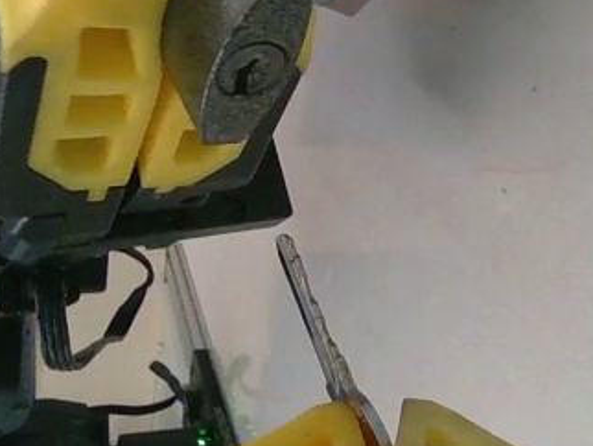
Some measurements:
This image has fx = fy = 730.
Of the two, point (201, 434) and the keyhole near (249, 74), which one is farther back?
My answer is point (201, 434).
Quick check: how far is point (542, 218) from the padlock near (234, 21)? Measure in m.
approx 0.10m
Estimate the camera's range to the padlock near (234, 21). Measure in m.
0.10m from the camera.
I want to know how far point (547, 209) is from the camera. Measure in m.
Approximately 0.16m.
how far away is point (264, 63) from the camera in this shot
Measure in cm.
The depth is 11cm.
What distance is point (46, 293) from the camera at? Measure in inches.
Estimated at 8in.
